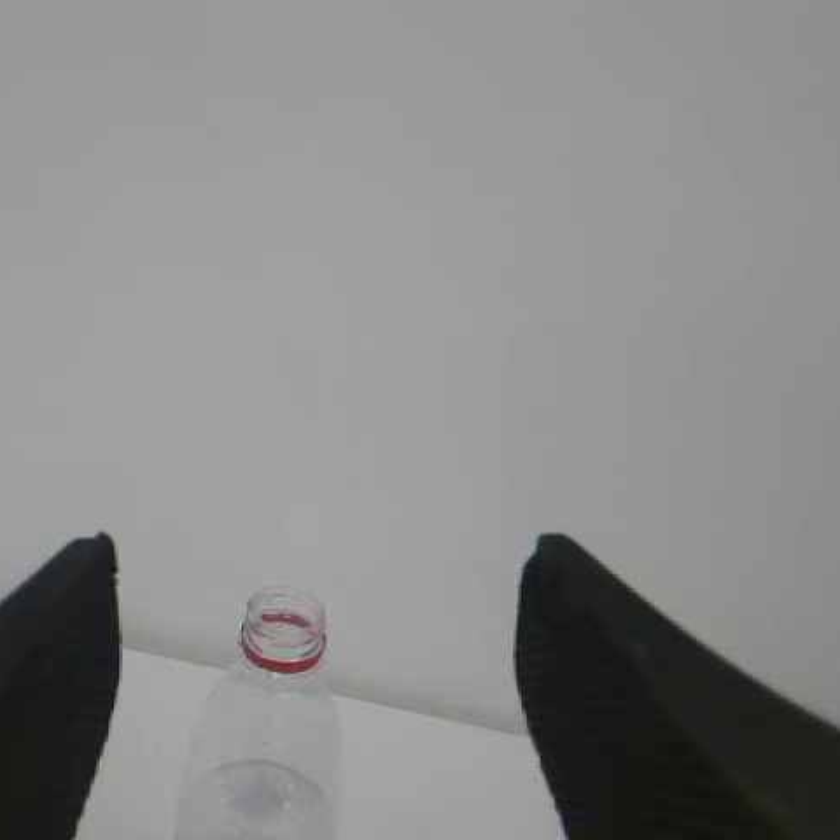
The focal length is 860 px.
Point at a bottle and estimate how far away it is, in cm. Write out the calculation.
Position in the image: (270, 735)
Edge pixels: (202, 713), (336, 713)
Size in pixels = 336 − 202 = 134 px
Physical size ≈ 5.2 cm
Depth = focal length × physical size ÷ size in pixels = 860 × 5.2 ÷ 134 = 33.4 cm
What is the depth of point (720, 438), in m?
0.510
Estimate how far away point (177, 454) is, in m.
0.579
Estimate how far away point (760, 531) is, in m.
0.527
